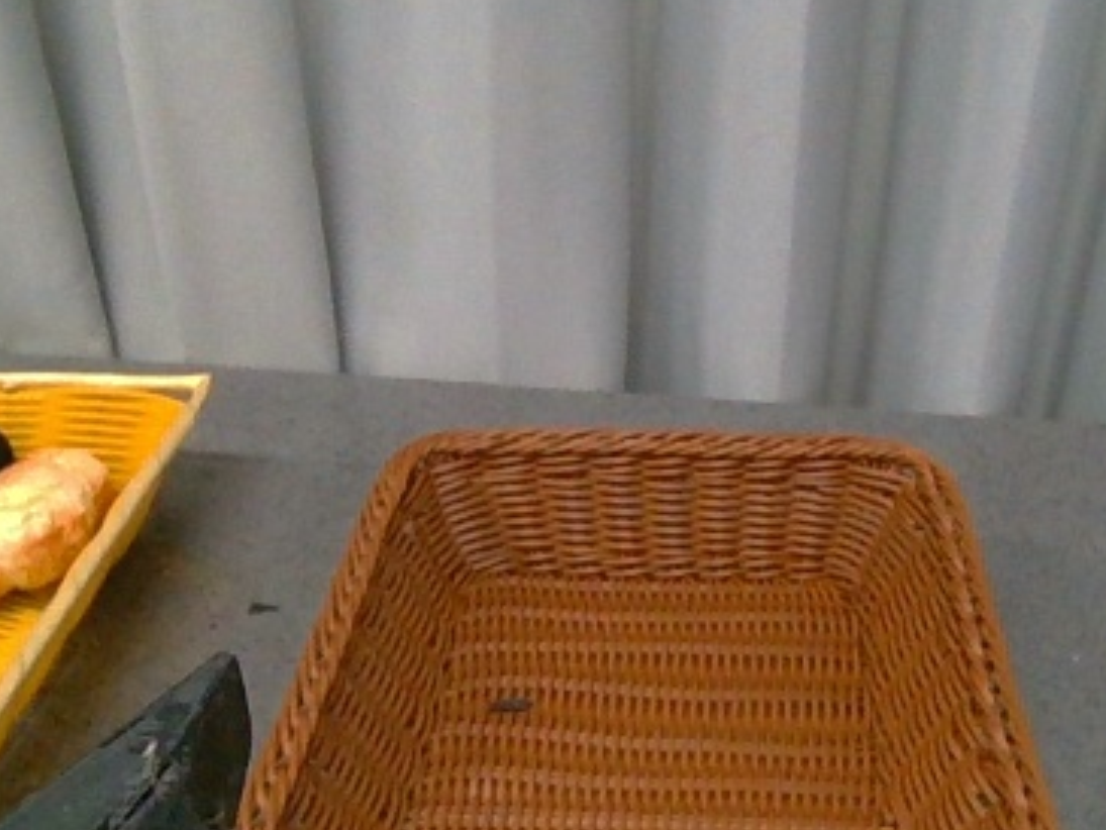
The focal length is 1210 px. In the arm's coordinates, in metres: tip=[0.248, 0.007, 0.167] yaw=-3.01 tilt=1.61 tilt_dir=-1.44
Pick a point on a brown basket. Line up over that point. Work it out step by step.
Brown basket: at (652, 792)
Where the gripper would land: below the picture
Offset right in the picture ~ -0.004 m
Offset up in the picture ~ 0.240 m
Picture right, in the arm's axes = (cos(yaw), sin(yaw)) = (cos(-3.01), sin(-3.01)) = (-0.991, -0.131)
Picture up, in the arm's axes = (-sin(yaw), cos(yaw)) = (0.131, -0.991)
Move = offset right * picture right + offset up * picture up = -0.004 * (-0.991, -0.131) + 0.240 * (0.131, -0.991) = (0.035, -0.237) m
Target = tip + move = (0.248, 0.007) + (0.035, -0.237) = (0.283, -0.230) m
Distance to move = sqrt(0.035**2 + (-0.237)**2) = 0.240 m
Lined up before moving (within 0.02 m)? 0.240 >= 0.02, so no
